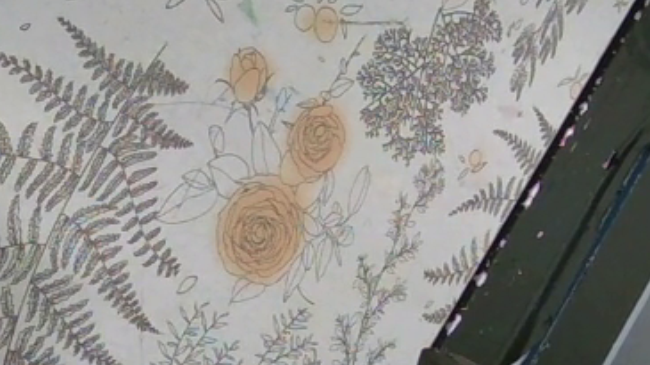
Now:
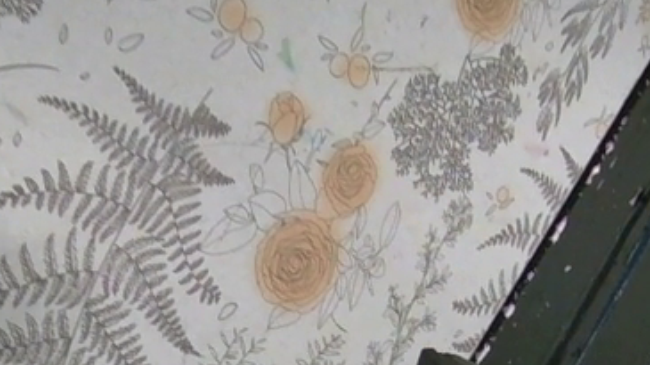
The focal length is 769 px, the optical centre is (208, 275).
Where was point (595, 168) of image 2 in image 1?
[569, 130]
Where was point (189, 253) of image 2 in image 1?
[145, 223]
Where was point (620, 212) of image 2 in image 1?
[593, 176]
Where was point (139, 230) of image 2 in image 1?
[90, 198]
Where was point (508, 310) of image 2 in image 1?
[480, 279]
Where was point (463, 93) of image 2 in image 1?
[435, 49]
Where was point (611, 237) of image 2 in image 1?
[584, 202]
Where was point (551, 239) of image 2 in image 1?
[523, 204]
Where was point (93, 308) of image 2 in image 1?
[40, 284]
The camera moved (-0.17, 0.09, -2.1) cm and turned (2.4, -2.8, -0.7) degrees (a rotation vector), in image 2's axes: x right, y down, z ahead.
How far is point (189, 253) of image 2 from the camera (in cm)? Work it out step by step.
In image 1: (145, 223)
Lens distortion: small
Corrected for the turn = (145, 223) rotated by (-2.4, 2.8, 0.7) degrees = (183, 255)
Disparity in x = 183 - 189 = -6 px, too small to triangulate
Depth ≈ 28.7 cm
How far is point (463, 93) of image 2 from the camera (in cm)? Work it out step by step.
In image 1: (435, 49)
Lens distortion: small
Corrected for the turn = (435, 49) rotated by (-2.4, 2.8, 0.7) degrees = (476, 83)
Disparity in x = 476 - 463 = 13 px
Pixels from centre = 476 - 208 = 268 px
Depth = (focal length × move right - pixels from centre × move ahead) / disparity = (769 × (-0.17) - 268 × (-2.1)) / 13 = (-130.73 - (-562.8)) / 13 = 432.07 / 13 = 33.2 cm
